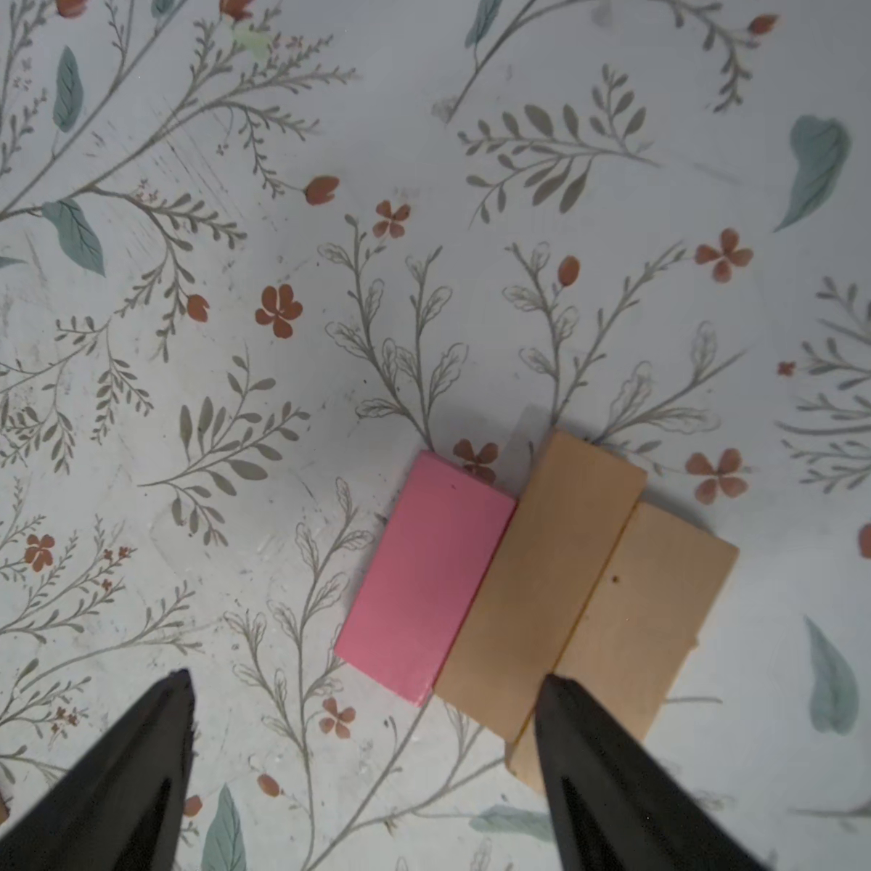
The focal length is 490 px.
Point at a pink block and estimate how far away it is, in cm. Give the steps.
Position in the image: (447, 524)
Edges: (376, 680), (469, 474)
Apparent size = sqrt((469 - 376)^2 + (680 - 474)^2) = 226 px
Physical size: about 6.1 cm
Distance from the camera = focal length * physical size / apparent size = 490 * 6.1 / 226 = 13.2 cm
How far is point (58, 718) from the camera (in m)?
0.18
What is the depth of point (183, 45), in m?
0.18
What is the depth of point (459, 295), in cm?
14.9
